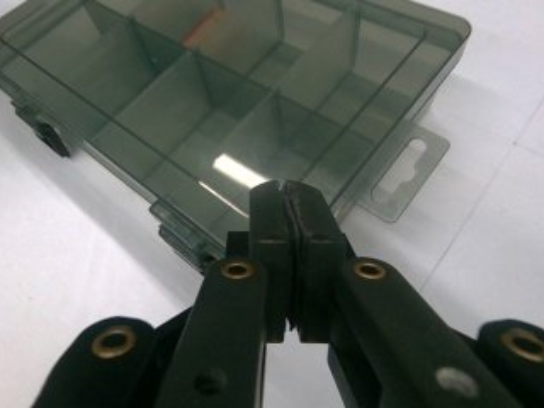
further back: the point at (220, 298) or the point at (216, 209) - the point at (216, 209)
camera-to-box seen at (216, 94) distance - 7 inches
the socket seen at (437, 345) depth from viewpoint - socket not visible
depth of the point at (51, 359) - 6 inches
